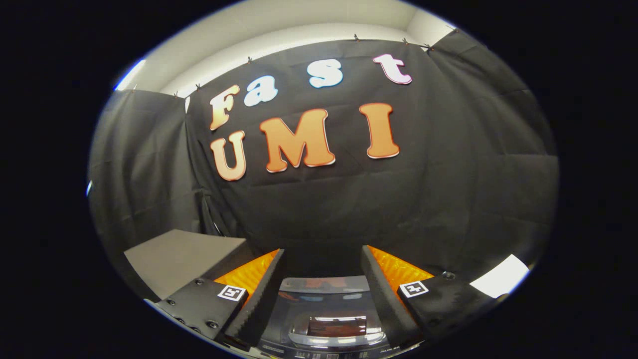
<question>What's the distance between the spot at pixel (360,141) and the spot at pixel (313,257) (inches)? Number only.</question>
<answer>32.9</answer>
<question>What's the distance between the spot at pixel (260,212) and the spot at pixel (225,132) (inches)? Number only.</question>
<answer>25.1</answer>
<question>What's the distance between the spot at pixel (325,137) and the spot at pixel (410,185) (inches)? Number only.</question>
<answer>21.0</answer>
<question>Give me the range from the camera to the spot at pixel (216,91). (in inches) Number only.</question>
<answer>32.1</answer>
<question>How far off is the spot at pixel (260,212) from whoever took this picture (inches)? Number only.</question>
<answer>36.4</answer>
